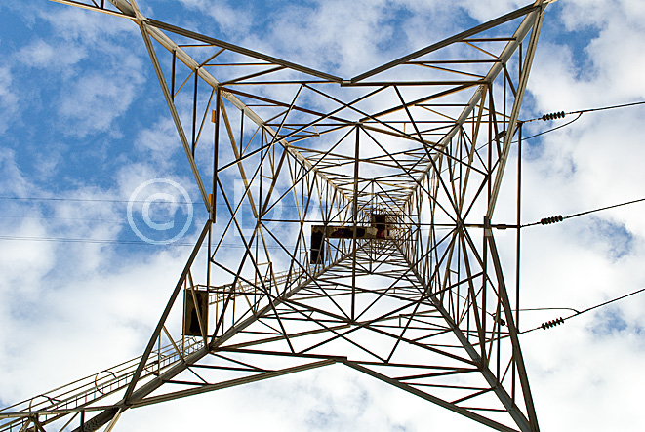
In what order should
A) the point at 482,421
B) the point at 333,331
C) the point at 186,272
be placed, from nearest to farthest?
the point at 482,421
the point at 186,272
the point at 333,331

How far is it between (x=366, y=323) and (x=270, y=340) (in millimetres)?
2636

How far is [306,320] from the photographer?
1117 centimetres

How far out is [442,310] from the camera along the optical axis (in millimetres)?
11734

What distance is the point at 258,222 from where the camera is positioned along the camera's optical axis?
457 inches

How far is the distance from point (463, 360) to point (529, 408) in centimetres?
212

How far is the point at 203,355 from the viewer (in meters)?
9.28

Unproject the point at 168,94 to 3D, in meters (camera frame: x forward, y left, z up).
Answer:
(8.76, 3.52, 2.78)

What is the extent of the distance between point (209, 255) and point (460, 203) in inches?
279

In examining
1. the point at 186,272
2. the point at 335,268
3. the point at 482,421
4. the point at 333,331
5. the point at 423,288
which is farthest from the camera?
the point at 335,268

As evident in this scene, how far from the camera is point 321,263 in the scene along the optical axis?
21344 millimetres

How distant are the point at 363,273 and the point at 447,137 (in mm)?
6474

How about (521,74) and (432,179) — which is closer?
(521,74)

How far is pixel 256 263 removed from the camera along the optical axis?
11.1 metres

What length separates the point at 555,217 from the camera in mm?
8562

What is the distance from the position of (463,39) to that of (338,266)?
50.3 feet

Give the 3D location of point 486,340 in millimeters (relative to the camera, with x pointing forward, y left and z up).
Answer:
(8742, -3735, -2846)

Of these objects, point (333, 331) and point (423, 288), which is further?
point (423, 288)

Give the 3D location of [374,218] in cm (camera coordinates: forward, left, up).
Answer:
(2297, -310, -18)

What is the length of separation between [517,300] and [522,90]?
439 centimetres

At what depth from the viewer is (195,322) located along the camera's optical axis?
9656 mm

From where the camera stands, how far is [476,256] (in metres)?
9.22
